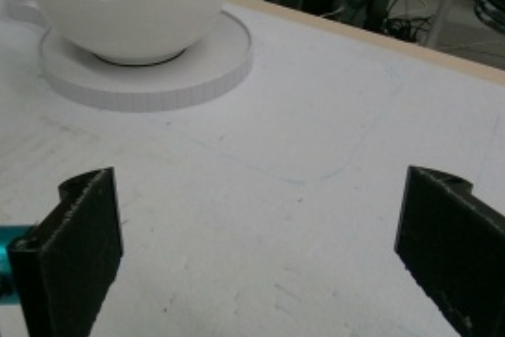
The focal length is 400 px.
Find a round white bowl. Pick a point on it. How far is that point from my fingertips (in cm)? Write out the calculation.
Where the fingertips would meet: pixel (258, 237), depth ≈ 11.2 cm
Round white bowl: pixel (135, 26), depth ≈ 24.7 cm
Ahead = object depth − fingertip depth = 24.7 − 11.2 = 13.5 cm
Right of the fingertips ≈ -6.5 cm
Down from the fingertips ≈ -12.2 cm
Straight-line distance = √(ahead² + right² + down²) = √(13.5² + (-6.5)² + (-12.2)²) = 19.3 cm
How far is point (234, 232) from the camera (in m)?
0.202
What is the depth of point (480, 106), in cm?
28.8
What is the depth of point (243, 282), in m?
0.182
